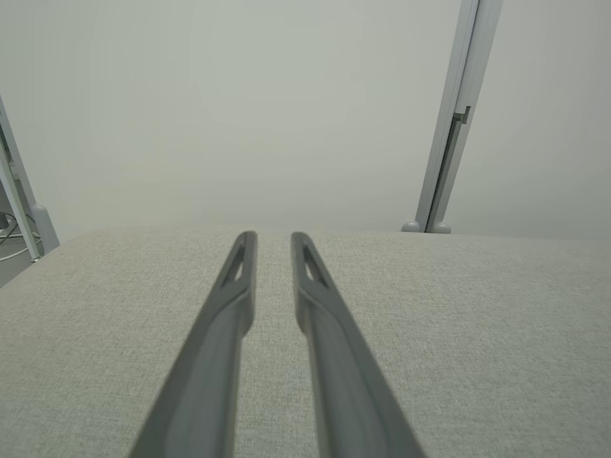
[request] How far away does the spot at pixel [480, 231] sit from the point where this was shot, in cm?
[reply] approximately 77.2 centimeters
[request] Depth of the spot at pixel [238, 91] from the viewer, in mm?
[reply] approximately 640 millimeters
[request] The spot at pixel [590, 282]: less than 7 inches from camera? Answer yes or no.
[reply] no
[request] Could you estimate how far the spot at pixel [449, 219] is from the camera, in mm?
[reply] approximately 770 millimeters
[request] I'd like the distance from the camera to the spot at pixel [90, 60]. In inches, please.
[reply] approximately 24.2 inches
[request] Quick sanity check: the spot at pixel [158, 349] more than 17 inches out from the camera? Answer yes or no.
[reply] no
